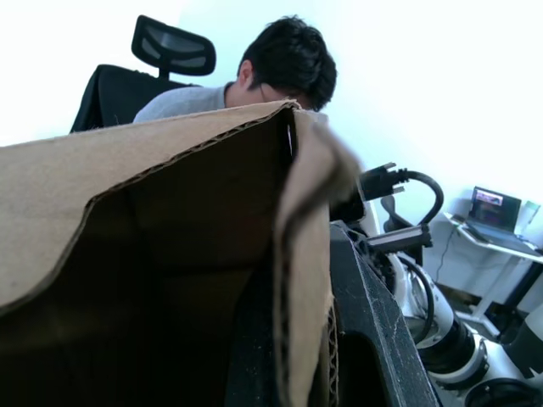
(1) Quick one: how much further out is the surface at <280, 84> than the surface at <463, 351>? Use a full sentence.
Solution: The additional distance from the camera to the surface at <280, 84>, beyond the surface at <463, 351>, is 455 millimeters.
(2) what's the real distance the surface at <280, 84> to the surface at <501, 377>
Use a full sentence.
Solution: The surface at <501, 377> lies at a distance from the surface at <280, 84> of about 668 millimeters.
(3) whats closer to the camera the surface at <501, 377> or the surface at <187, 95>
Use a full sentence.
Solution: Out of the surface at <501, 377> and the surface at <187, 95>, closest to the camera is the surface at <501, 377>.
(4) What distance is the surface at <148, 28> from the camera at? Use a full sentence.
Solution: From where the picture was taken, the surface at <148, 28> is about 1119 millimeters away.
